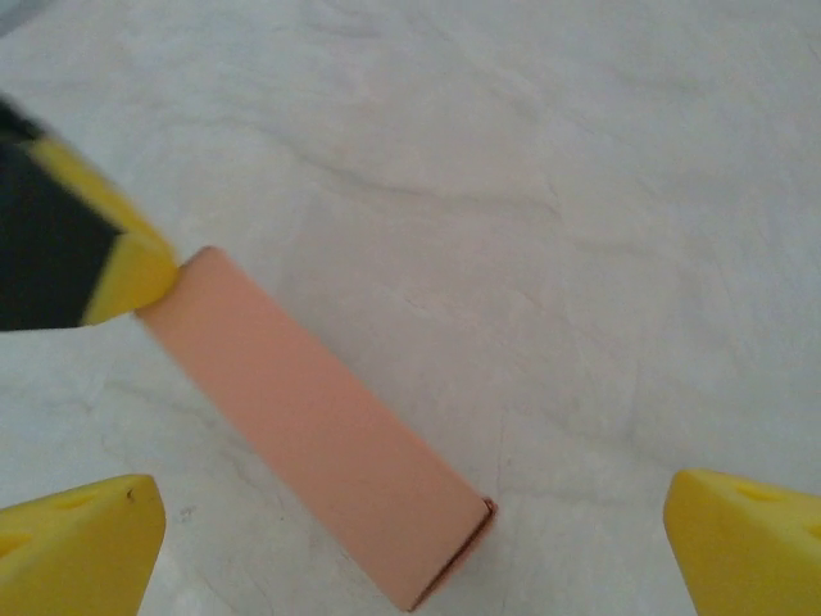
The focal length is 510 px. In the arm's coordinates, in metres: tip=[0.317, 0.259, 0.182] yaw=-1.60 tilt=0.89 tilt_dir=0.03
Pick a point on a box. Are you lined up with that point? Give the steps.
Box: pixel (322, 424)
Where the gripper would land if lowered straight down: (429, 516)
Offset right in the picture ≈ -0.036 m
Offset up in the picture ≈ 0.029 m
Picture right, in the arm's axes = (cos(yaw), sin(yaw)) = (cos(-1.60), sin(-1.60)) = (-0.029, -1.000)
Picture up, in the arm's axes = (-sin(yaw), cos(yaw)) = (1.000, -0.029)
Move = offset right × picture right + offset up × picture up = -0.036 × (-0.029, -1.000) + 0.029 × (1.000, -0.029) = (0.030, 0.035) m
Target = tip + move = (0.317, 0.259) + (0.030, 0.035) = (0.347, 0.294) m
Length of the move = √(0.030² + 0.035²) = 0.046 m
Lined up (within 0.02 m)? 0.046 ≥ 0.02, so no
